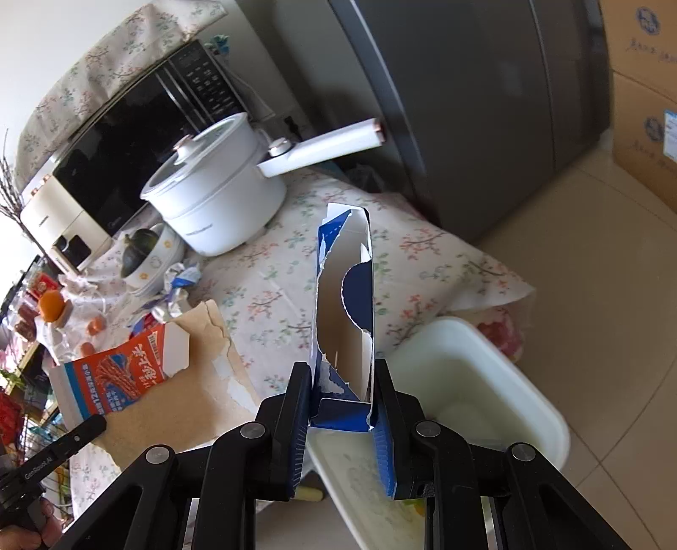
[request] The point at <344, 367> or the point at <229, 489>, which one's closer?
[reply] the point at <229, 489>
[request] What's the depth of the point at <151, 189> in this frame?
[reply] roughly 424 mm
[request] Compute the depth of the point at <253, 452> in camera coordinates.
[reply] roughly 71 mm
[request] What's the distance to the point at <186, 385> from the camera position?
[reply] roughly 243 mm
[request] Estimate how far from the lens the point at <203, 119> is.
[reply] roughly 563 mm
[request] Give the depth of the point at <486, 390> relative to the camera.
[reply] roughly 342 mm
